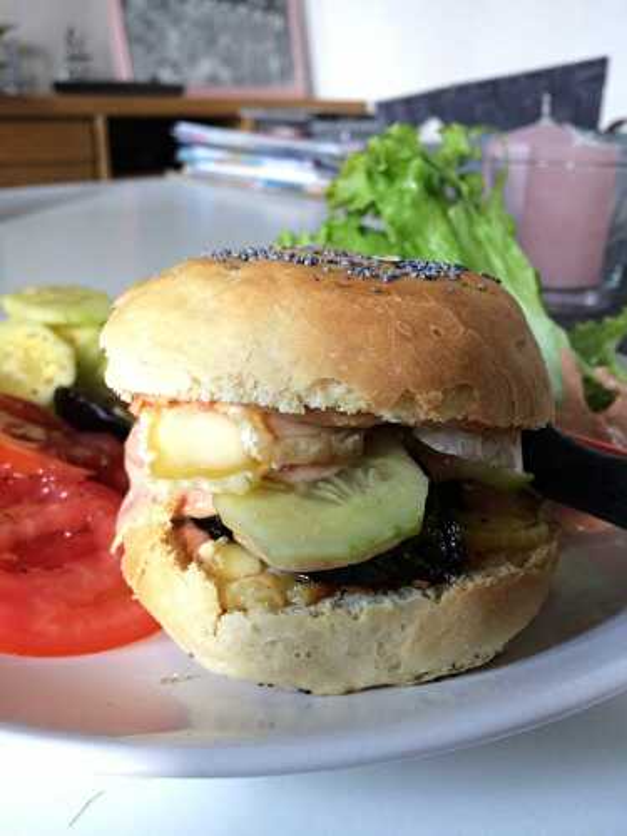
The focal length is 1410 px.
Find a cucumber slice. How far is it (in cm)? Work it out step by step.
Location: (333, 512)
Edge pixels: (236, 537), (427, 487)
Apparent size = √((427 - 236)² + (537 - 487)²) = 197 px
Physical size ≈ 4.1 cm
Depth = focal length × physical size / apparent size = 1410 × 4.1 / 197 = 29.3 cm
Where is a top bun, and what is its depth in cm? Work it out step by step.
Location: (330, 340)
Edge pixels: (109, 320), (540, 356)
Apparent size = √((540 - 109)² + (356 - 320)²) = 433 px
Physical size ≈ 9.3 cm
Depth = focal length × physical size / apparent size = 1410 × 9.3 / 433 = 30.3 cm
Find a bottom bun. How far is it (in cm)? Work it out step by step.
Location: (340, 619)
Edge pixels: (139, 599), (524, 626)
Apparent size = √((524 - 139)² + (626 - 599)²) = 386 px
Physical size ≈ 8.2 cm
Depth = focal length × physical size / apparent size = 1410 × 8.2 / 386 = 30.0 cm
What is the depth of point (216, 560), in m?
0.30
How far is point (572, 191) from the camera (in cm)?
60.4
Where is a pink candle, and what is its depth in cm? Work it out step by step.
Location: (559, 198)
Edge pixels: (539, 121), (582, 286)
Apparent size = √((582 - 539)² + (286 - 121)²) = 171 px
Physical size ≈ 7.4 cm
Depth = focal length × physical size / apparent size = 1410 × 7.4 / 171 = 61.0 cm
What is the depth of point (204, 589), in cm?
29.9
